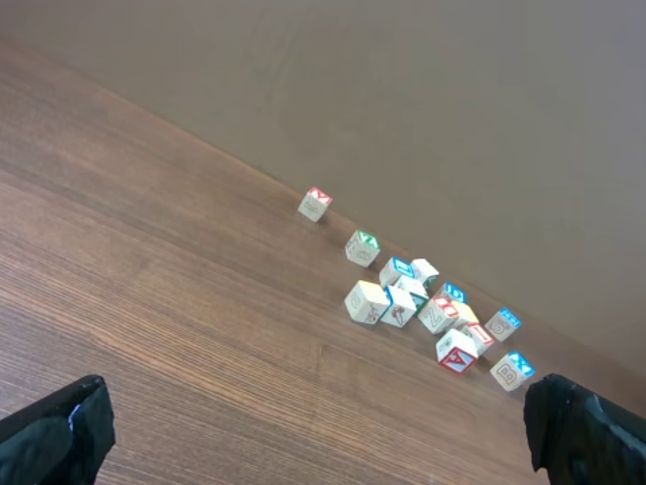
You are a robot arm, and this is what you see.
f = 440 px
With the photo rotated by two full turns, is the whitish animal cube at pixel [315, 202] to the left or right of the cream cube at pixel [455, 345]?
left
With y measured upward from the image's bottom edge, which of the whitish animal cube at pixel [315, 202] or the white animal cube at pixel [366, 302] comes first when sorting by y ascending?
the white animal cube
If the image is read out row by row starting from the top, is the cream cube at pixel [455, 345] reached before the whitish animal cube at pixel [315, 202]?
no
If my eyes are on the cream cube at pixel [455, 345] and I'm where the camera is, should I glance left or right to spot the whitish animal cube at pixel [315, 202]?
left
